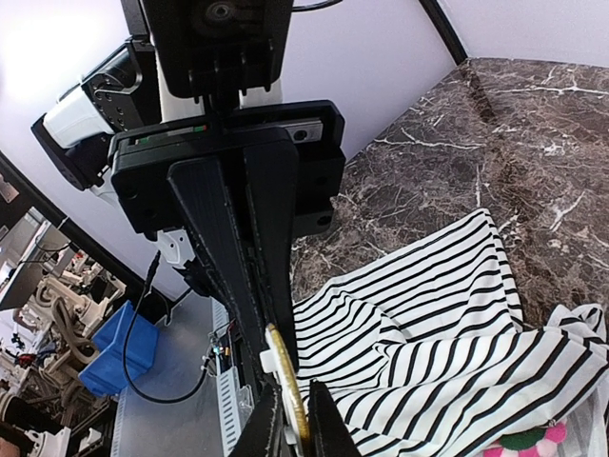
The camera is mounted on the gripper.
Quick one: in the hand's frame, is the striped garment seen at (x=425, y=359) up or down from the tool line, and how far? In gripper coordinates, the vertical correction needed to align with the striped garment seen at (x=425, y=359) is 12.3 cm down.
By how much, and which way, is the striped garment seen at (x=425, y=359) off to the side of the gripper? Taken left-right from the claw, the striped garment is located 11.2 cm to the right.
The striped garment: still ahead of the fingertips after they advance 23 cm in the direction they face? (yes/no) no
